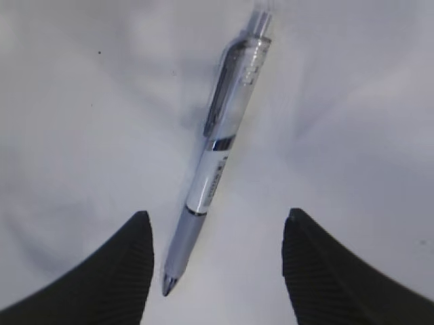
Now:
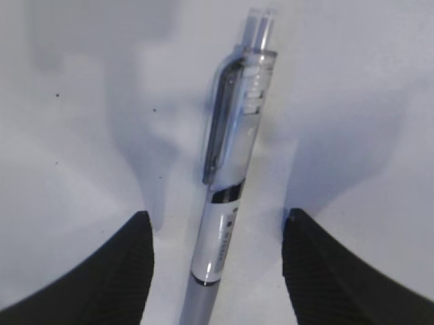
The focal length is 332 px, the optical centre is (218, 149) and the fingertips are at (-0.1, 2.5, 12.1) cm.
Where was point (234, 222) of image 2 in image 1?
[223, 168]
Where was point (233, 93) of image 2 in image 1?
[235, 67]
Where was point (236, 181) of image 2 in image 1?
[228, 135]
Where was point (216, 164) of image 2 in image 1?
[216, 120]
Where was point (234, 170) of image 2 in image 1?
[228, 125]
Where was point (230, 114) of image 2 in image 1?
[231, 82]
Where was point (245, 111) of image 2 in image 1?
[242, 80]
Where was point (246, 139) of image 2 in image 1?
[241, 102]
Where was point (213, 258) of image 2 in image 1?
[204, 193]
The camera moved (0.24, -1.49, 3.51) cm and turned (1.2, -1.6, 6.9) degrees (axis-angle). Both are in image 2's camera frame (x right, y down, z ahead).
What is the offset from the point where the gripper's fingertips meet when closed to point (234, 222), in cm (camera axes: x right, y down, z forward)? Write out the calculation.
Same point in image 1: (223, 168)
Lens distortion: small
Corrected for the turn = (223, 168) rotated by (-1.2, 1.6, -6.9) degrees = (235, 174)
Parallax in y = 174 - 222 = -48 px
Pixels from centre = 174 - 149 = 25 px
Depth = (focal length * move down - pixels from centre * move ahead) / parallax = (332 * (-1.49) - 25 * 3.51) / (-48) = (-494.68 - 87.75) / (-48) = -582.43 / (-48) = 12.1 cm
Right of the camera = (x - centre x) * depth / focal length = (234 - 218) * 12.1 / 332 = 0.6 cm
Down from the camera = (y - centre y) * depth / focal length = (222 - 149) * 12.1 / 332 = 2.7 cm
From the fingertips = (right, down, depth) - fingertips = (0.6, 2.7, 12.1) - (-0.1, 2.5, 12.1) = (0.7, 0.2, 0.0) cm
Would closing now pinch that exact spot? yes
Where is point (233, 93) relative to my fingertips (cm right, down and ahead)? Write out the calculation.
Same point in image 1: (235, 67)
Lens distortion: small
Corrected for the turn = (235, 67) rotated by (-1.2, 1.6, -6.9) degrees = (235, 72)
Parallax in y = 72 - 93 = -21 px
Pixels from centre = 72 - 149 = -77 px
Depth = (focal length * move down - pixels from centre * move ahead) / parallax = (332 * (-1.49) - (-77) * 3.51) / (-21) = (-494.68 - (-270.27)) / (-21) = -224.41 / (-21) = 10.7 cm
Right of the camera = (x - centre x) * depth / focal length = (233 - 218) * 10.7 / 332 = 0.5 cm
Down from the camera = (y - centre y) * depth / focal length = (93 - 149) * 10.7 / 332 = -1.8 cm
From the fingertips = (right, down, depth) - fingertips = (0.5, -1.8, 10.7) - (-0.1, 2.5, 12.1) = (0.6, -4.3, -1.4) cm
Would closing now pinch that exact spot? no
